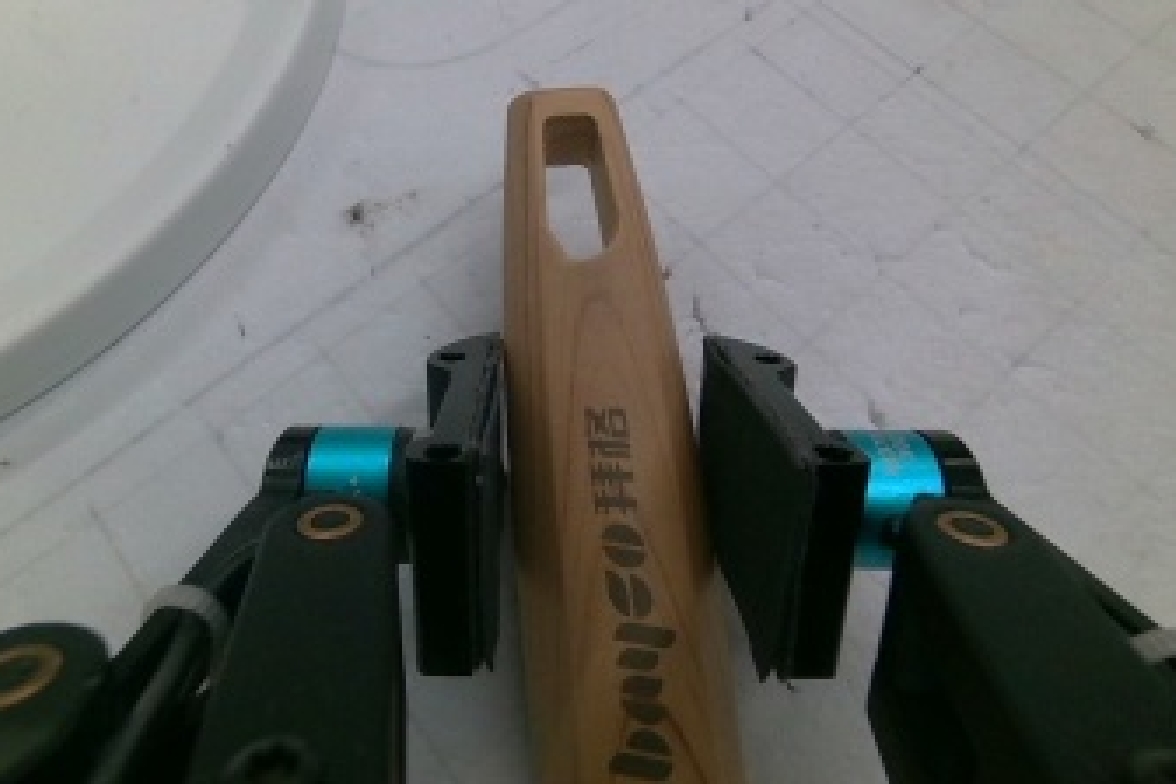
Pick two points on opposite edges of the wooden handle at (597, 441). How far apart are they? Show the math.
Real size ~ 1.9 cm
Edges: (511, 454), (691, 428)
Size in the image = sqrt((691 - 511)**2 + (454 - 428)**2) = 182 px
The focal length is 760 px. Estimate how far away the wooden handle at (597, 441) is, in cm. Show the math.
Distance from the camera = focal length * real size / size in the image = 760 * 1.9 / 182 = 7.9 cm
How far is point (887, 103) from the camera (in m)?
0.140
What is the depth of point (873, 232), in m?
0.129
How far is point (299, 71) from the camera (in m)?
0.136
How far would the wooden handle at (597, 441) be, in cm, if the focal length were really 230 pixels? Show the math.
Distance from the camera = focal length * real size / size in the image = 230 * 1.9 / 182 = 2.4 cm
